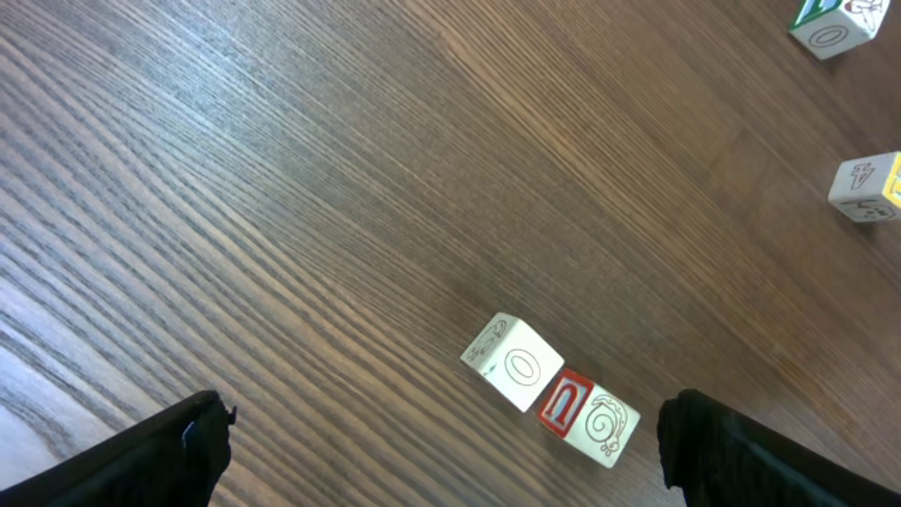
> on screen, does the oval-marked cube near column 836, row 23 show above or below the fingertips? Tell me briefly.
In the image, the oval-marked cube near column 836, row 23 is above the fingertips.
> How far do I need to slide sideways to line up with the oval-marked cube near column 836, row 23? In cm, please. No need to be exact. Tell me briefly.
Close to 22 cm to the right.
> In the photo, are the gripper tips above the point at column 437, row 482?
Yes.
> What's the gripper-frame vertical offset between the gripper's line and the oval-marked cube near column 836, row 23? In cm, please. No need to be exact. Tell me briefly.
Approximately 8 cm up.
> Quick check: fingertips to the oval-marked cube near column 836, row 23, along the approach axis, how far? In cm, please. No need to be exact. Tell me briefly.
22 cm from the fingertips.
